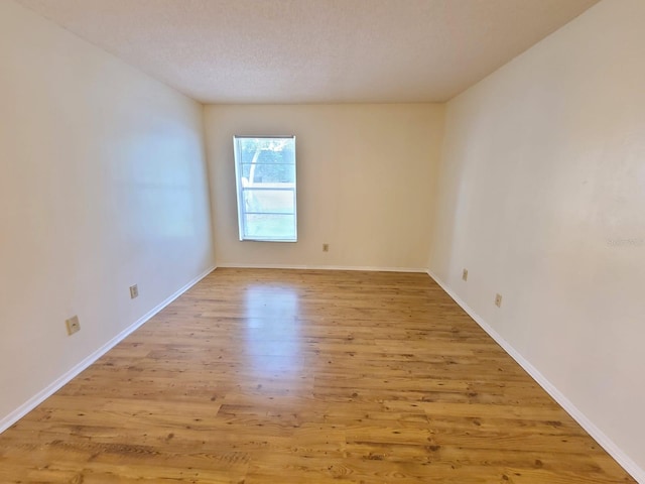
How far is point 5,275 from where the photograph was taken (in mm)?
1523

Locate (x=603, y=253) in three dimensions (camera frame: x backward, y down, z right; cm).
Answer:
(-152, 6, 149)

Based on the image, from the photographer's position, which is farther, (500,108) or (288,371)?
(500,108)

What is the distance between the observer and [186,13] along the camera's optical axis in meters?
1.64

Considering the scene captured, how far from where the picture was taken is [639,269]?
133cm

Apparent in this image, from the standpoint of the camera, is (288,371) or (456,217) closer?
(288,371)

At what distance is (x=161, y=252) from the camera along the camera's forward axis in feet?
9.59

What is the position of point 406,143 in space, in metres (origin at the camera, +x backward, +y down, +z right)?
(-3.78, -1.30, 1.12)

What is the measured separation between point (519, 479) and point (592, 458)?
443 mm

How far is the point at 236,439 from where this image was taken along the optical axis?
4.89ft

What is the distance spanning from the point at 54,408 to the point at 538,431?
2.74m

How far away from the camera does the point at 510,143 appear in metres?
2.32

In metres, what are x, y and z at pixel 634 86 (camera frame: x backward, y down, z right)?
(-1.37, -0.75, 1.50)

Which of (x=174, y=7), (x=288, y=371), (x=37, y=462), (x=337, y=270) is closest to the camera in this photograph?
(x=37, y=462)

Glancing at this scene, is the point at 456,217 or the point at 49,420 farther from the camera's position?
the point at 456,217

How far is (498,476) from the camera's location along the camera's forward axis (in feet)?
4.31

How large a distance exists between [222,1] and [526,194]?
2.33m

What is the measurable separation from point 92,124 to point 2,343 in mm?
1474

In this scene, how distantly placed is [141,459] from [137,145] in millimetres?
2337

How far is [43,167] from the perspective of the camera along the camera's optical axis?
1.70 m

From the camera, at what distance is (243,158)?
397 cm

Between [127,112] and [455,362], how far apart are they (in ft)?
10.9

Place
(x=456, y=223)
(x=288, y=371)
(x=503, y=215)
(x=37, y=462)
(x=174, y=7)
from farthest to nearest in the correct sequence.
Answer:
(x=456, y=223) → (x=503, y=215) → (x=288, y=371) → (x=174, y=7) → (x=37, y=462)
